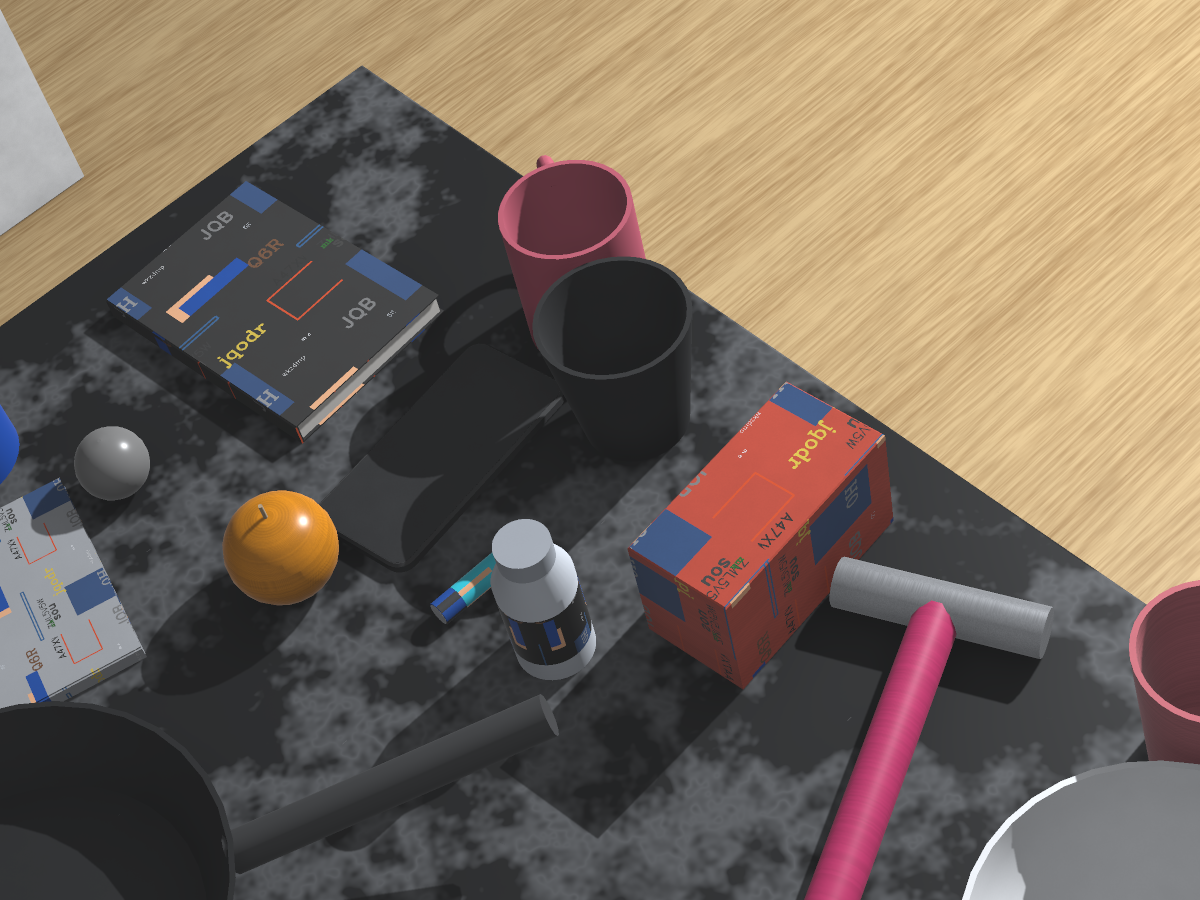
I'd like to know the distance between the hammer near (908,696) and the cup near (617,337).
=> 0.282 m
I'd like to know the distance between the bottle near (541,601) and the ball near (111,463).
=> 0.296 m
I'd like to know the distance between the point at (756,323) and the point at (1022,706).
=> 1.361 m
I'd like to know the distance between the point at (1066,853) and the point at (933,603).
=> 0.151 m
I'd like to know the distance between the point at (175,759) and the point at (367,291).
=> 0.337 m
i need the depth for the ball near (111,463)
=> 1.203 m
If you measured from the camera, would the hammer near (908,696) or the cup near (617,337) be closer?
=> The hammer
